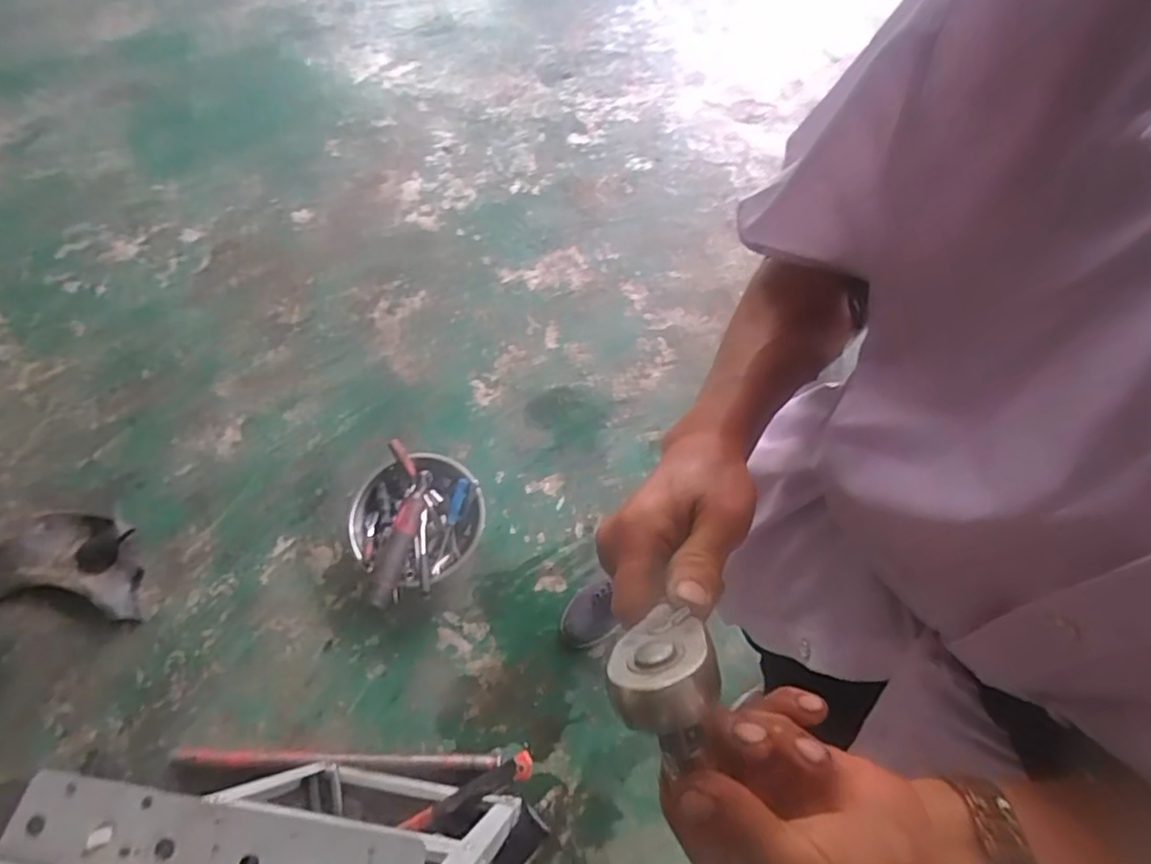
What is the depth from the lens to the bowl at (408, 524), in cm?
132.0
